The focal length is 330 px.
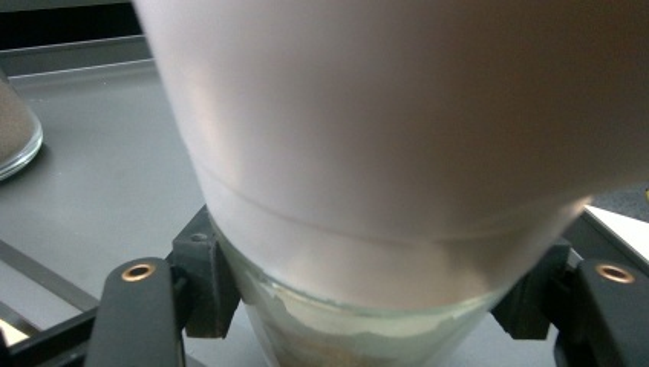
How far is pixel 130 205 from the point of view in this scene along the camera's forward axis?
0.177 m

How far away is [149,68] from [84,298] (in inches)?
8.42

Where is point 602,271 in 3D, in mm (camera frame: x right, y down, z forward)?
(56, 18, 66)

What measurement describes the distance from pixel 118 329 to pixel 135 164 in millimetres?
172

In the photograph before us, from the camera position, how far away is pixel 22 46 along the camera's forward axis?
0.268 metres

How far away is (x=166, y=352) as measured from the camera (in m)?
0.049

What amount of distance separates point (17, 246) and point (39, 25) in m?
0.217

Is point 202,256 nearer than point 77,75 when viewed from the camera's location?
Yes

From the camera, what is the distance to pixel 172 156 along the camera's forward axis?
20.7cm

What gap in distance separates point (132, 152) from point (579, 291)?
0.739 ft

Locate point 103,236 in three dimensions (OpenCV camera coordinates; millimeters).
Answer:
(-108, 26, 162)

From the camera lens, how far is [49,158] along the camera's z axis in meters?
0.196

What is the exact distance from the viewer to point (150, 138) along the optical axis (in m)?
0.218

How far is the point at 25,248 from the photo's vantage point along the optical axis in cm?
15.4

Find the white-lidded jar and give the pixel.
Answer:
(368,176)

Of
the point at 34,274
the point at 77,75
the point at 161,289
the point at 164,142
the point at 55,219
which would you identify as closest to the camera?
the point at 161,289

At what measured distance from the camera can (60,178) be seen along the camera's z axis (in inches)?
7.32

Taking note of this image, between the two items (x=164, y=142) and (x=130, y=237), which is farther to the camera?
(x=164, y=142)
